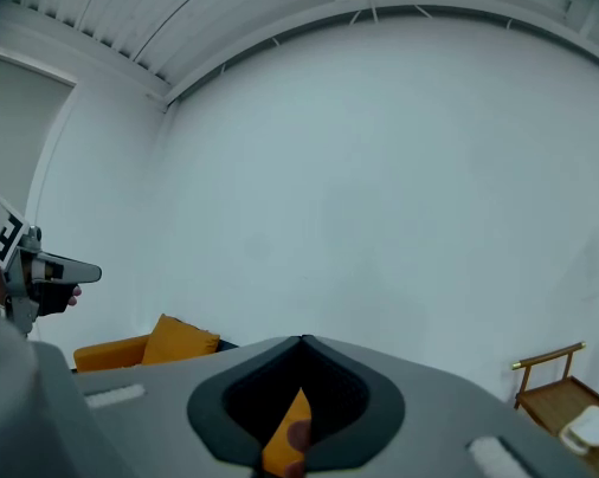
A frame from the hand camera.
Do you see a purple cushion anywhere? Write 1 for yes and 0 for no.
0
Where in the image do you see the cushion, and how far from the camera (in millimetres)?
(179, 341), 700 mm
